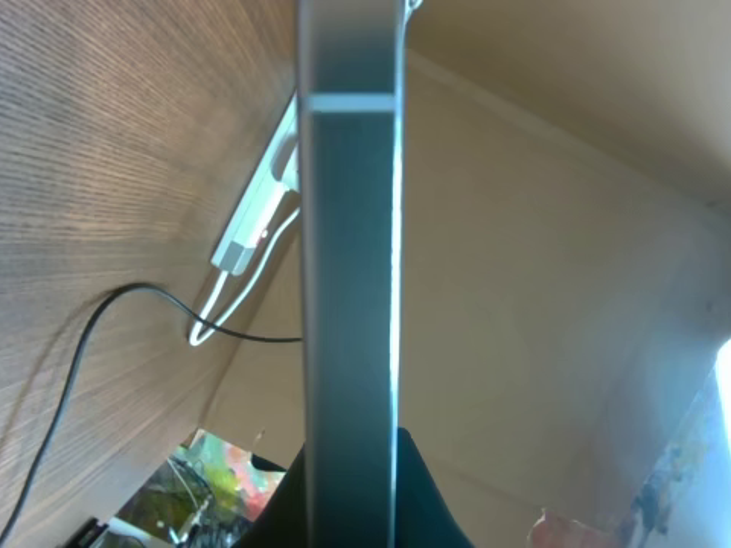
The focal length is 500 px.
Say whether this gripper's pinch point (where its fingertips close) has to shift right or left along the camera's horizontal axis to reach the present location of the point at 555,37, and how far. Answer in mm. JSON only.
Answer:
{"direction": "right", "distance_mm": 233}

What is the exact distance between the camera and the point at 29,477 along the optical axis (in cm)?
31.2

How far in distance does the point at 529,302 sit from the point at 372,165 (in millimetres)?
896

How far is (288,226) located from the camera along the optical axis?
2.486ft

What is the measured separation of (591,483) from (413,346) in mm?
441

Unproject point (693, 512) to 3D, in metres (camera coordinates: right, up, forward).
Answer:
(1.737, -1.261, 2.584)

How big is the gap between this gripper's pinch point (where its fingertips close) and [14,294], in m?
0.20

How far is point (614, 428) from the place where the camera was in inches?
36.50

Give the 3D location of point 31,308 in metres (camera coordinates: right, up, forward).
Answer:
(-0.158, -0.016, 0.231)

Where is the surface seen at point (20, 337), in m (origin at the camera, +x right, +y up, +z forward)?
(-0.166, -0.030, 0.234)

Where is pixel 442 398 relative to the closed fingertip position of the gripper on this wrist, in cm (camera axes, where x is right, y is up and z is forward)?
(14.3, -19.5, 81.4)

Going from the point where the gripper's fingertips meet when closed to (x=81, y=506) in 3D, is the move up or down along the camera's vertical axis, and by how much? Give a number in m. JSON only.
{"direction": "down", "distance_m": 0.188}

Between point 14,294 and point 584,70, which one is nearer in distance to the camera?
point 14,294

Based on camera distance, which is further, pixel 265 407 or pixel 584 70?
pixel 265 407

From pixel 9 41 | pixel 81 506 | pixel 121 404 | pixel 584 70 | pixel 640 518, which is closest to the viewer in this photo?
pixel 9 41

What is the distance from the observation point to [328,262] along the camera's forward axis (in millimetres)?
53

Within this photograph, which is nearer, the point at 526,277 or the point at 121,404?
the point at 121,404

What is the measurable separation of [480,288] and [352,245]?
86.3 cm

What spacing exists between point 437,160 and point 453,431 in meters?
0.49

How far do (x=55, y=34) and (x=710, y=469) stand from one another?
10.707 feet

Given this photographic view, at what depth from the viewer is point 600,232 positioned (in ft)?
2.89

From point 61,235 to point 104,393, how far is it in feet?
0.63

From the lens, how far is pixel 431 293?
88.9cm

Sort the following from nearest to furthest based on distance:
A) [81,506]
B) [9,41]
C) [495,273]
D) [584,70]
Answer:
1. [9,41]
2. [81,506]
3. [584,70]
4. [495,273]

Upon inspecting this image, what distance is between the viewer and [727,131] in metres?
0.64

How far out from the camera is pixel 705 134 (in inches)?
26.13

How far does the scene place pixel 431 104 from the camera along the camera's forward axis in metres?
0.84
